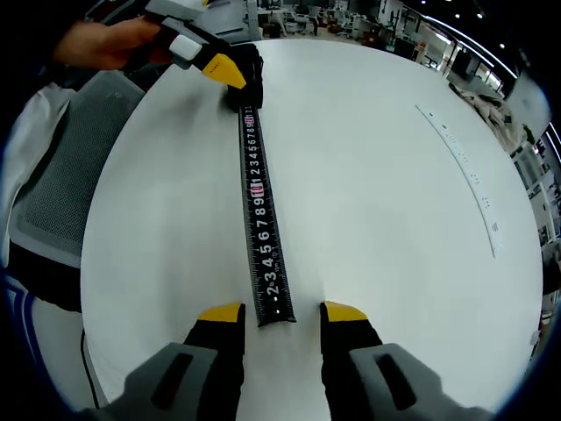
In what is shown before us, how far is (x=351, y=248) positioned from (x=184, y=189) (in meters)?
0.166

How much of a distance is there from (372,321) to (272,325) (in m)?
0.079

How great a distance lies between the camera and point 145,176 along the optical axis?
178 millimetres

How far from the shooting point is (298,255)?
142 mm

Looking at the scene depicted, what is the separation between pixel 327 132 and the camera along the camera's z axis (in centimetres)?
19.5

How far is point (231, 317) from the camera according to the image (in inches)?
3.38

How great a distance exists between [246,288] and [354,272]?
0.085 metres

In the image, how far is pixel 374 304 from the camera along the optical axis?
0.125m

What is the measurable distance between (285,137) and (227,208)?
100mm

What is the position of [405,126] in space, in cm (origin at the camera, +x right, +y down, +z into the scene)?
(18.0, -13.3, 20.9)

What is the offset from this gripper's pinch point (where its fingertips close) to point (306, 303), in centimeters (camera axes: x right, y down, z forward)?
(1.3, 0.4, 0.2)

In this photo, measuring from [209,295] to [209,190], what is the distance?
0.311 ft

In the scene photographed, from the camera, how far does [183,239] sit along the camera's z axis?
0.148 metres

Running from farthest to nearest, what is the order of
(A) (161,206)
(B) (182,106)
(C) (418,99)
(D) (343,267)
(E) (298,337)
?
1. (C) (418,99)
2. (B) (182,106)
3. (A) (161,206)
4. (D) (343,267)
5. (E) (298,337)

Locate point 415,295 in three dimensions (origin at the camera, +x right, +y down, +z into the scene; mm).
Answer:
(117, 70, 125)

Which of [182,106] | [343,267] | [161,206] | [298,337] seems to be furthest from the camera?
[182,106]

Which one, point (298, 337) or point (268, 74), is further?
point (268, 74)

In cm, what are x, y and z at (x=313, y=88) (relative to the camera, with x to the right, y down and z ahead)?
(4.6, -20.2, 24.0)

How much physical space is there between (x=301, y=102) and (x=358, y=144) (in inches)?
3.98

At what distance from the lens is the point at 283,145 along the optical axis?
0.613ft

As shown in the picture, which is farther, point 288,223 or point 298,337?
point 288,223

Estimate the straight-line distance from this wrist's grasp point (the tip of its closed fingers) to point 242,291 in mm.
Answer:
37

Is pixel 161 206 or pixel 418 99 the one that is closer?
pixel 161 206

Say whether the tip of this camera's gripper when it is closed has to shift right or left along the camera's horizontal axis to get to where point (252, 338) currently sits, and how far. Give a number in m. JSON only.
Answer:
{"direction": "left", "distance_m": 0.028}

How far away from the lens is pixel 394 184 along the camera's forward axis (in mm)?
168

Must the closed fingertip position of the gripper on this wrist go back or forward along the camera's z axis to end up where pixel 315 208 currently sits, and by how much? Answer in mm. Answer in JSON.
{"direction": "forward", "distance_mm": 32}

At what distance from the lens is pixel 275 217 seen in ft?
0.469
